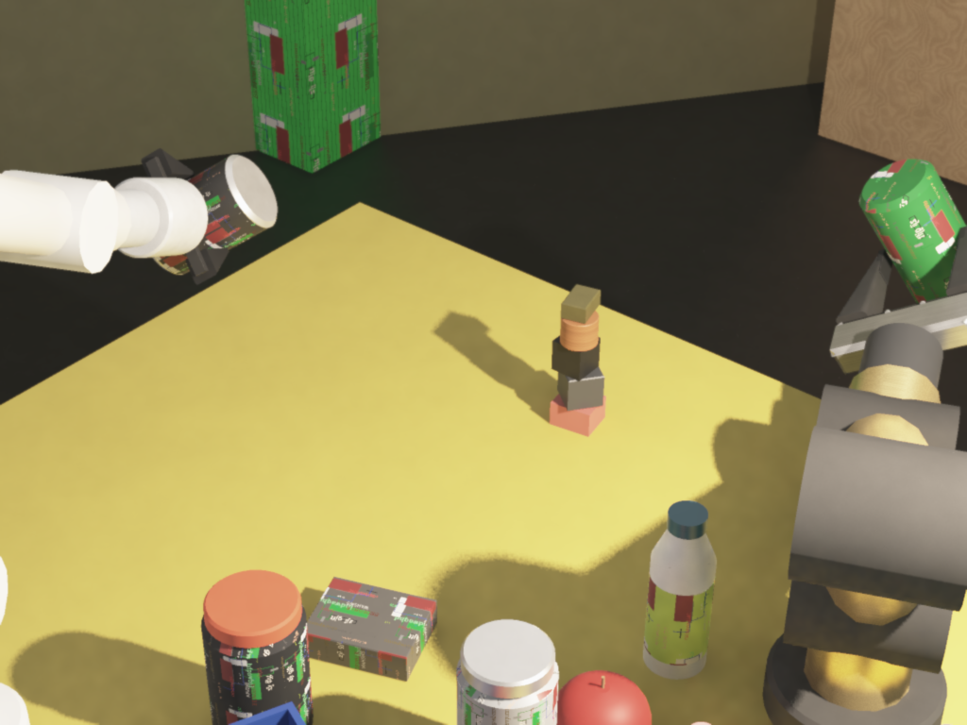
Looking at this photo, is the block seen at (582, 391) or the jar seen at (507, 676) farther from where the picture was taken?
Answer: The block
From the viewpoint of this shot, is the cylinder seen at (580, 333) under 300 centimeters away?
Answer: Yes
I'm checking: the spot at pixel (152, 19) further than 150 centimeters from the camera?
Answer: Yes
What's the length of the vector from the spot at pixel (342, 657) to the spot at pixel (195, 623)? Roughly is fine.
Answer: 13 centimeters
